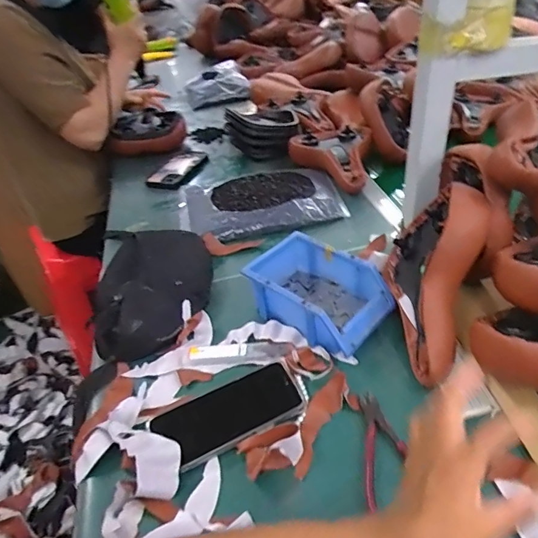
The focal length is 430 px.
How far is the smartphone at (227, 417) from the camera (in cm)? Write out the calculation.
Edges: (167, 438), (297, 377)
Physical size parallel to the image plane ≈ 16.0 cm
Size in pixels = √((297 − 167)² + (438 − 377)²) = 144 px
Distance from the camera = focal length × physical size ÷ size in pixels = 430 × 16.0 ÷ 144 = 47.8 cm
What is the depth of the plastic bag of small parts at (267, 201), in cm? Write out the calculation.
Edges: (188, 219), (337, 189)
Physical size parallel to the image plane ≈ 29.8 cm
Size in pixels = √((337 − 188)² + (219 − 189)²) = 152 px
Distance from the camera = focal length × physical size ÷ size in pixels = 430 × 29.8 ÷ 152 = 84.3 cm
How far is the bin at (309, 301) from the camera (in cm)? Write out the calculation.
Edges: (254, 259), (380, 324)
Physical size parallel to the image plane ≈ 19.3 cm
Size in pixels = √((380 − 254)² + (324 − 259)²) = 142 px
Distance from the camera = focal length × physical size ÷ size in pixels = 430 × 19.3 ÷ 142 = 58.4 cm
